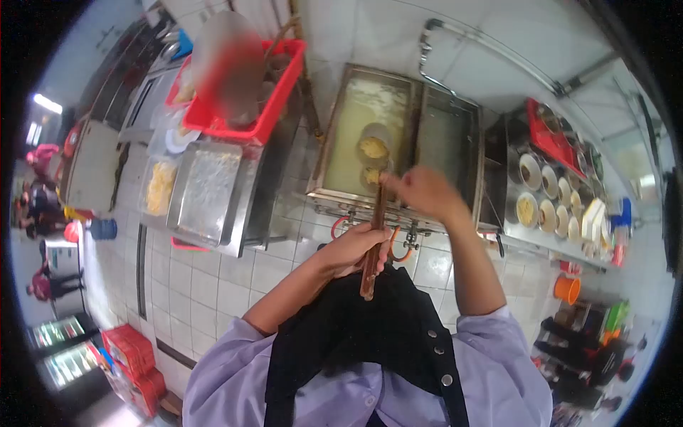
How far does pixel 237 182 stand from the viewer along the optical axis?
70.8 centimetres

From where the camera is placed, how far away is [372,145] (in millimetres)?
630

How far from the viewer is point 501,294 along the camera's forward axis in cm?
32.8

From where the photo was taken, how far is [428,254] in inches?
61.11

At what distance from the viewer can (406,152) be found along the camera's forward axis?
75.4cm

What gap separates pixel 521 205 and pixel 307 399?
3.264 ft

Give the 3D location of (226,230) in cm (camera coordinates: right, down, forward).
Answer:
(-42.3, 3.1, 69.1)

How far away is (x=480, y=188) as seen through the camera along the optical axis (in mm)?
759

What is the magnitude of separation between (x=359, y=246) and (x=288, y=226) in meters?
1.264

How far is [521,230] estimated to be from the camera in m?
0.731

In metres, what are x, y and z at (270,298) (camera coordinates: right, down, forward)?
(-0.145, 0.146, 0.380)

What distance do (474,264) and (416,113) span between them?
0.676 meters

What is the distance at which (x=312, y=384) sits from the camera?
18.5 centimetres

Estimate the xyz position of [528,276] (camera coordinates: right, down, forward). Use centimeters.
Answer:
(162.3, 48.4, 140.4)

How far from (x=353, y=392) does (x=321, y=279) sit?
0.724 ft

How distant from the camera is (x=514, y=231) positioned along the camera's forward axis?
29.40 inches
